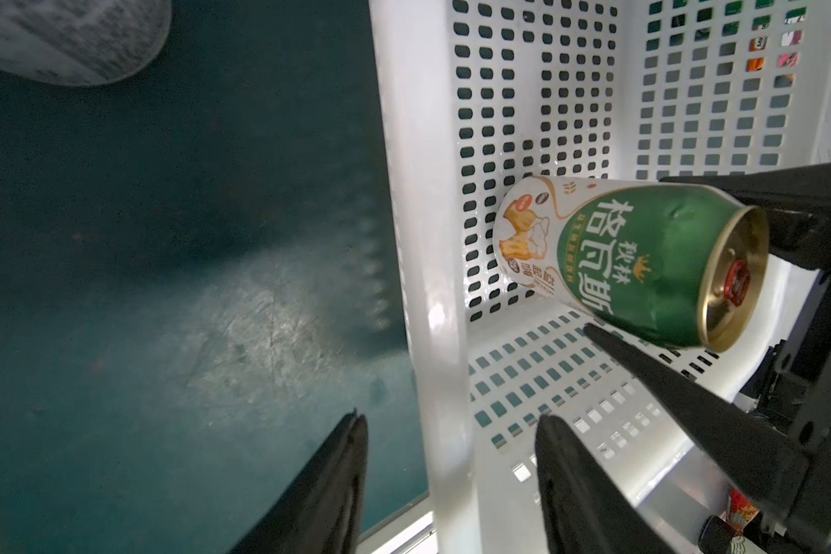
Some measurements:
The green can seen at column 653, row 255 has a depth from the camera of 12cm.
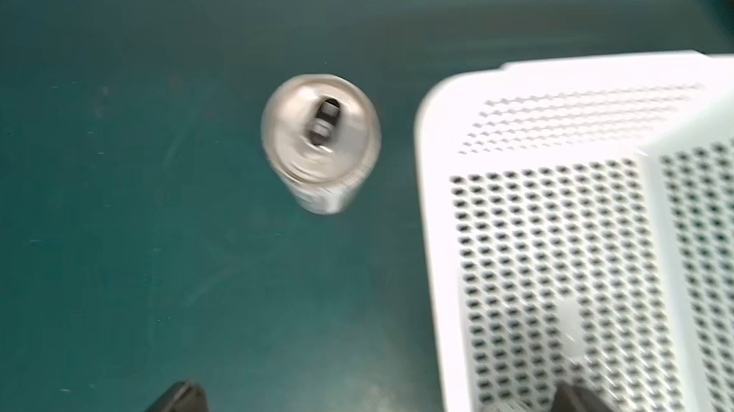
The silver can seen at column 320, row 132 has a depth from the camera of 21cm.
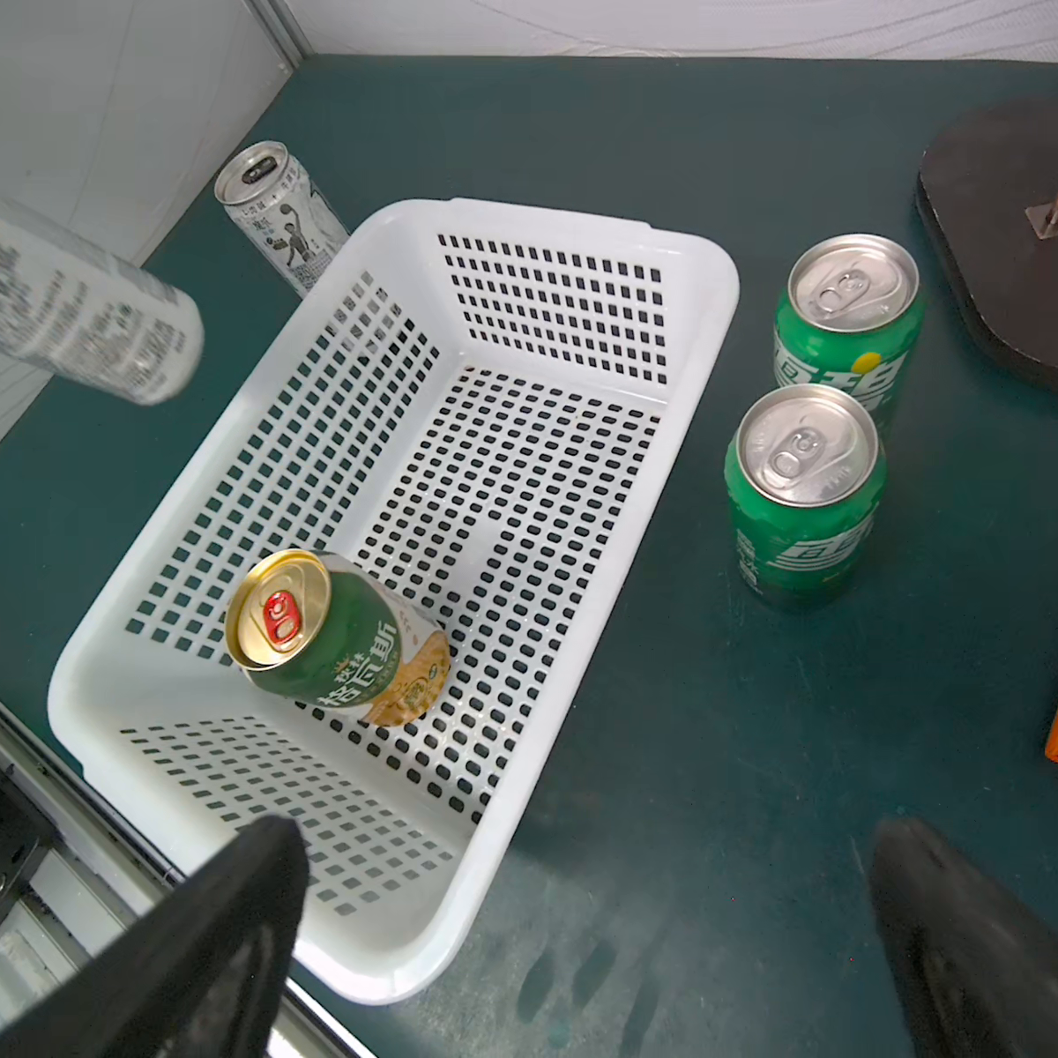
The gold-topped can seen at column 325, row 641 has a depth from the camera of 27cm.
